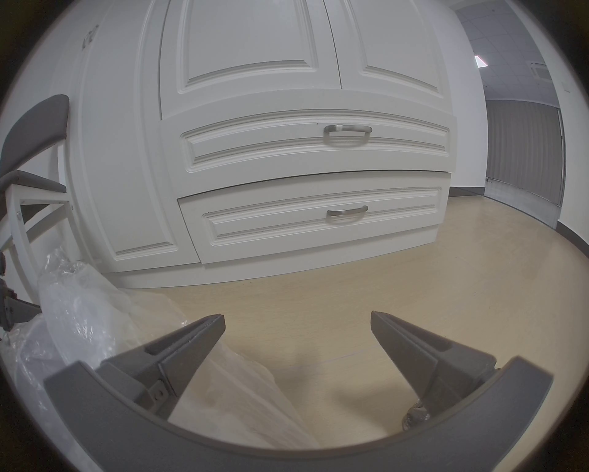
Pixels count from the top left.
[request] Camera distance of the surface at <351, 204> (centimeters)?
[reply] It's 37.1 centimeters away.
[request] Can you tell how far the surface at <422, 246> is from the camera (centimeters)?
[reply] About 47.1 centimeters from the camera.
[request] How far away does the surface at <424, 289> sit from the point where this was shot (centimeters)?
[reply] Maybe 31.8 centimeters.
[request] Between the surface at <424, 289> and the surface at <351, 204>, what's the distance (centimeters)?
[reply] They're about 28.4 centimeters apart.
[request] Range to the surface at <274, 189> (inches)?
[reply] 13.2 inches, roughly.
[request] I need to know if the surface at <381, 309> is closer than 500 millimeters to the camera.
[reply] Yes
